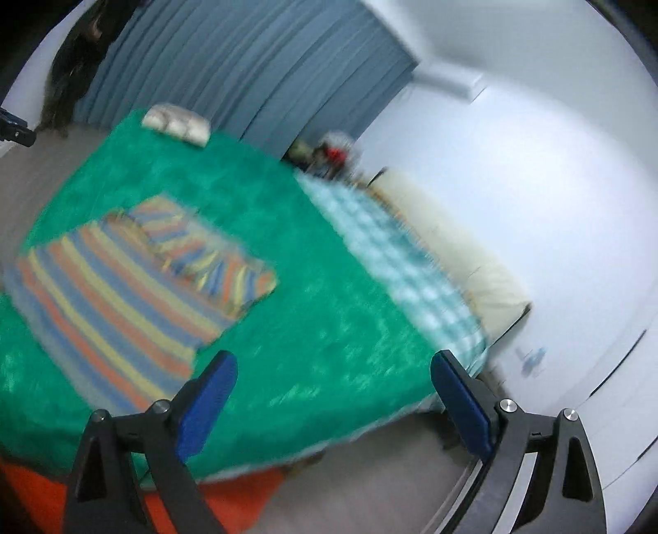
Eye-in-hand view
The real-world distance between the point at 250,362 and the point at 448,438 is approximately 1.48 m.
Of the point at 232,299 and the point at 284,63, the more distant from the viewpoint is the point at 284,63.
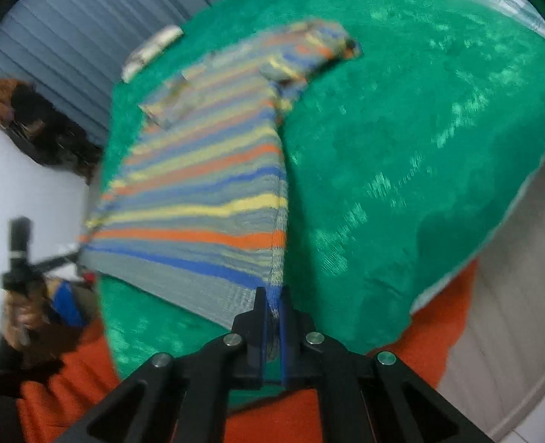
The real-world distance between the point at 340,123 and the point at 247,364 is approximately 0.22 m.
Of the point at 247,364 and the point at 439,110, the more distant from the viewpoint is the point at 439,110.
